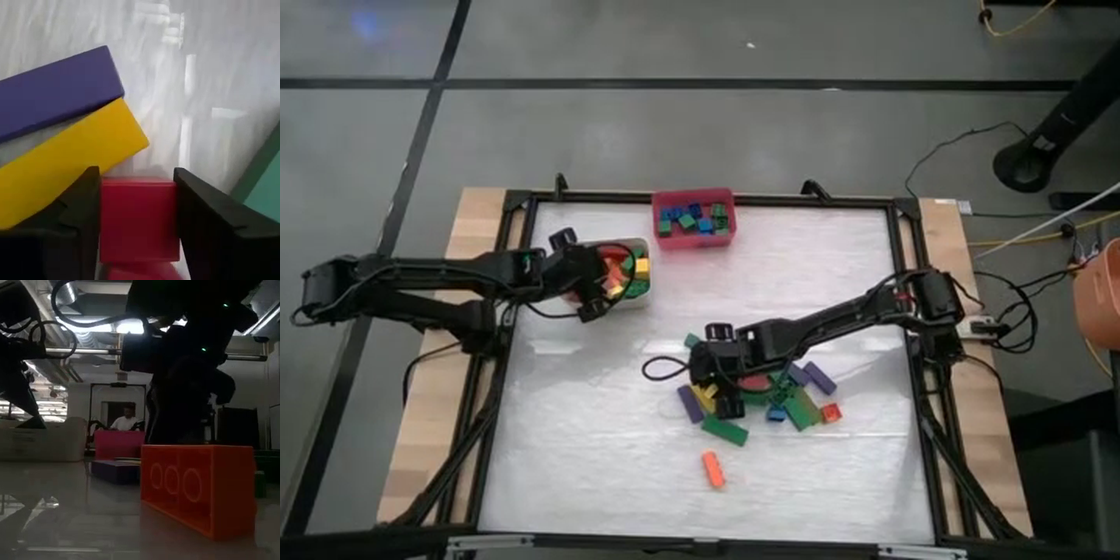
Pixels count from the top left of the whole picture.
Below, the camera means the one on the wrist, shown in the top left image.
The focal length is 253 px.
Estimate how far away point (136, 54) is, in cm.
12.9
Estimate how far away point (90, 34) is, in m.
0.129
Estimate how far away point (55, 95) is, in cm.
11.0
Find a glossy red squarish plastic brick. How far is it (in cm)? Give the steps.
Position in the image: (139, 216)
Edges: (139, 179), (139, 261)
Span in the image = 261 - 179 = 82 px
Actual span ≈ 2.9 cm
Distance = focal length · actual span / span in the image = 253 · 2.9 / 82 = 8.9 cm
